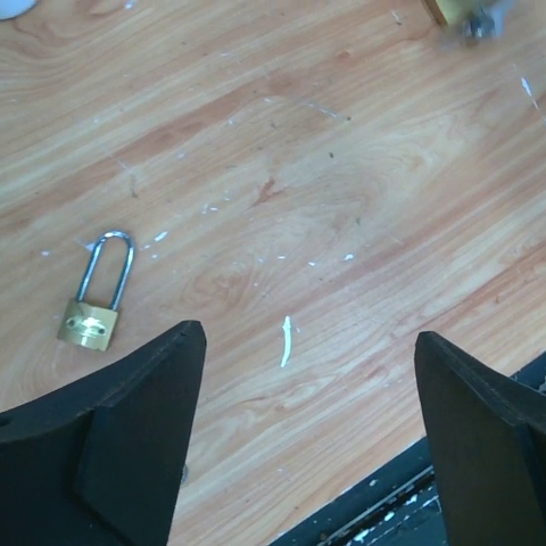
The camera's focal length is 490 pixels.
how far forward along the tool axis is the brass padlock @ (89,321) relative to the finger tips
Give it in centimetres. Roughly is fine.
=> roughly 9 cm
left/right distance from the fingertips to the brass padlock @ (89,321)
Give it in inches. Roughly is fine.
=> 5 in to the left
